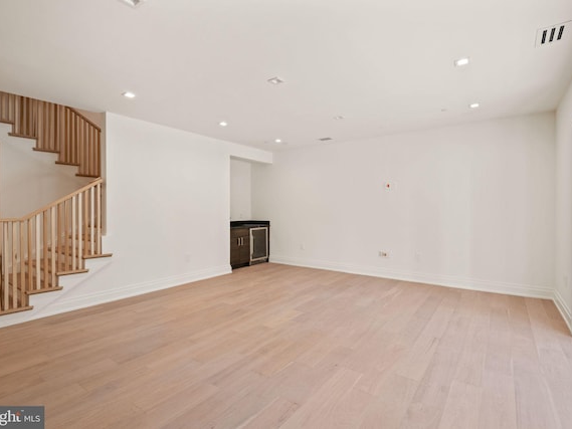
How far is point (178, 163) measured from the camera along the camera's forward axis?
514 cm

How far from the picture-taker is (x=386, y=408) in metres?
1.85

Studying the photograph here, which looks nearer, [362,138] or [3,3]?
[3,3]

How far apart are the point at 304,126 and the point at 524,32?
3090mm

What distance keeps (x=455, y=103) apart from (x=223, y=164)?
412 cm

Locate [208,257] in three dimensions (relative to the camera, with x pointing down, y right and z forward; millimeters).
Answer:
(832, -1479, 5619)

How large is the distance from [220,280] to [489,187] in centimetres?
477

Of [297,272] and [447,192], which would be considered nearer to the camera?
[447,192]

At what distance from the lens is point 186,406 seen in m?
1.91

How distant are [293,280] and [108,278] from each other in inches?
113

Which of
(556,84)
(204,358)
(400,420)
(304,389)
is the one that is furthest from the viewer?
(556,84)

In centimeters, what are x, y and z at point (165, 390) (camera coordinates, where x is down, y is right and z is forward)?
(125, -85, 209)

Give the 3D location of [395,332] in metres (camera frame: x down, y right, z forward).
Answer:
(1.25, 1.17, 3.02)

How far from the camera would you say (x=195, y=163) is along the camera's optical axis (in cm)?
540

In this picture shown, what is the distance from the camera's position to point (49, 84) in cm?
330

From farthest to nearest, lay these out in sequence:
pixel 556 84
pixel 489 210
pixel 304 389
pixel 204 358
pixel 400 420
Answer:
pixel 489 210, pixel 556 84, pixel 204 358, pixel 304 389, pixel 400 420

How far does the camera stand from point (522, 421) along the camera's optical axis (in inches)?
66.7

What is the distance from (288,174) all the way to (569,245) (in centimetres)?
503

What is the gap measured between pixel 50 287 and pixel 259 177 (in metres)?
4.68

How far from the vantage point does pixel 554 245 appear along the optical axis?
3966mm

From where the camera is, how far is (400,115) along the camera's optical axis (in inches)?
167

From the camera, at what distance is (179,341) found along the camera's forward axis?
9.45ft

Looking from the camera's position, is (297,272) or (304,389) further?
(297,272)
